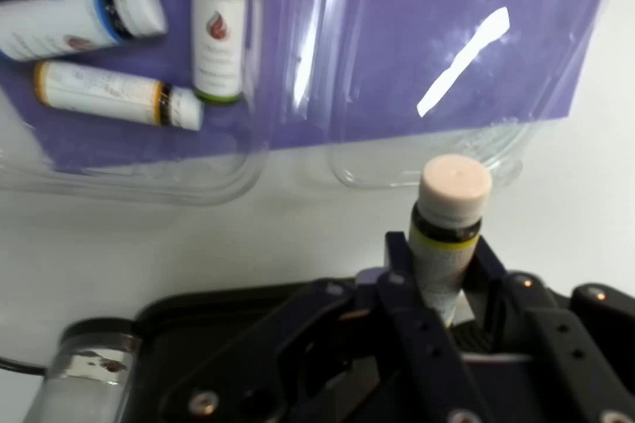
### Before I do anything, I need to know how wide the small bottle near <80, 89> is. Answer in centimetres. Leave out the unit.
2

